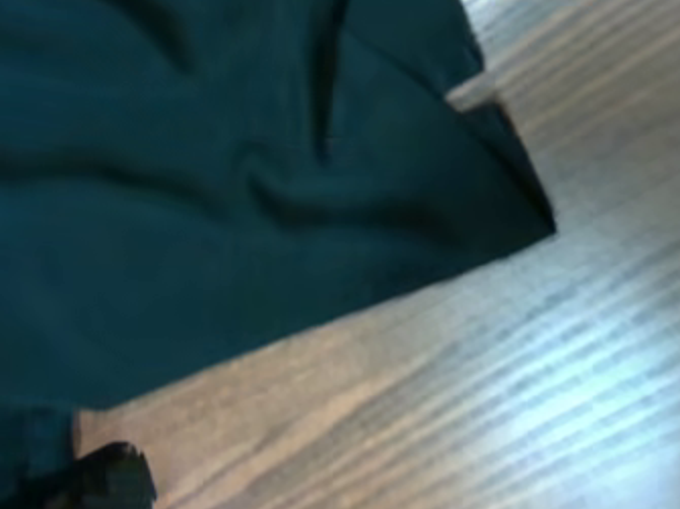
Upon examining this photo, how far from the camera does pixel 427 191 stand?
21.5 cm

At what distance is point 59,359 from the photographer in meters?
0.28

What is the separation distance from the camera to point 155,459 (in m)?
0.30

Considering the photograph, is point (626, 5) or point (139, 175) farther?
point (139, 175)

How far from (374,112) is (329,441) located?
13.5 cm

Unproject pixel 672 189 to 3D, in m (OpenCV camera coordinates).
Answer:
(0.105, -0.021, 0.194)

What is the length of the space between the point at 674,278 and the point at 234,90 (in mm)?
157

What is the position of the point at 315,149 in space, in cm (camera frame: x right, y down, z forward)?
(-0.7, -3.5, 21.9)

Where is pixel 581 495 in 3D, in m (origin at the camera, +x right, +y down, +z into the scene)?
(0.095, 0.096, 0.249)

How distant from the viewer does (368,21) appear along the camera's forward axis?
199mm

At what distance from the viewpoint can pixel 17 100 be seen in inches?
9.46

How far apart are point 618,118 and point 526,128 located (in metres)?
0.03

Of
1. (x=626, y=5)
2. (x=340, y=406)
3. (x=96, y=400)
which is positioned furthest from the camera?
(x=96, y=400)

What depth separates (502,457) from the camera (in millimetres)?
251

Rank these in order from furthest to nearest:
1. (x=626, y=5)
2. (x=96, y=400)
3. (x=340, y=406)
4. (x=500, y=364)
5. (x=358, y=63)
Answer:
1. (x=96, y=400)
2. (x=340, y=406)
3. (x=500, y=364)
4. (x=358, y=63)
5. (x=626, y=5)

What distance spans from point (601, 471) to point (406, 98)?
0.16m

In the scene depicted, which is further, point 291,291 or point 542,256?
point 291,291

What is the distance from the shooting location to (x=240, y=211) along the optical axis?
0.24 meters

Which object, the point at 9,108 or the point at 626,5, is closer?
the point at 626,5

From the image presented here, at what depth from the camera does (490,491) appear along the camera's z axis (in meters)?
0.26

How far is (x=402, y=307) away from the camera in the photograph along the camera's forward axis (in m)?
0.24

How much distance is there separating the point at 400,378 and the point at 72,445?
0.15 metres

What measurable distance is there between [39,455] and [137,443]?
4.4 cm
